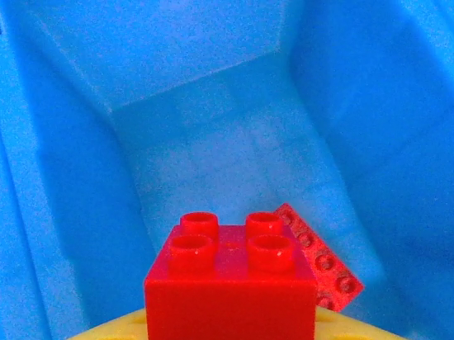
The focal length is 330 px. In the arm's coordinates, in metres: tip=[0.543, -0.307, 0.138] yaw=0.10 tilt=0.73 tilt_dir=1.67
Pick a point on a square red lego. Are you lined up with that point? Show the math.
Square red lego: at (231, 322)
Where the gripper would land if lowered straight down: (230, 321)
Error right in the picture ≈ 0.000 m
Error up in the picture ≈ 0.003 m
Picture right, in the arm's axes = (cos(yaw), sin(yaw)) = (cos(0.10), sin(0.10)) = (0.995, 0.100)
Picture up, in the arm's axes = (-sin(yaw), cos(yaw)) = (-0.100, 0.995)
Move = error right × picture right + error up × picture up = 0.000 × (0.995, 0.100) + 0.003 × (-0.100, 0.995) = (0.000, 0.003) m
New position = tip + move = (0.543, -0.307) + (0.000, 0.003) = (0.543, -0.304) m
Distance to move = √(0.000² + 0.003²) = 0.003 m
Lined up (within 0.02 m)? 0.003 < 0.02, so yes
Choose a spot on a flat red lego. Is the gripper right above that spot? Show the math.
Flat red lego: at (319, 260)
Where the gripper would land if lowered straight down: (230, 321)
Error right in the picture ≈ 0.050 m
Error up in the picture ≈ 0.024 m
Picture right, in the arm's axes = (cos(yaw), sin(yaw)) = (cos(0.10), sin(0.10)) = (0.995, 0.100)
Picture up, in the arm's axes = (-sin(yaw), cos(yaw)) = (-0.100, 0.995)
Move = error right × picture right + error up × picture up = 0.050 × (0.995, 0.100) + 0.024 × (-0.100, 0.995) = (0.047, 0.029) m
New position = tip + move = (0.543, -0.307) + (0.047, 0.029) = (0.590, -0.278) m
Distance to move = √(0.047² + 0.029²) = 0.055 m
Lined up (within 0.02 m)? 0.055 ≥ 0.02, so no
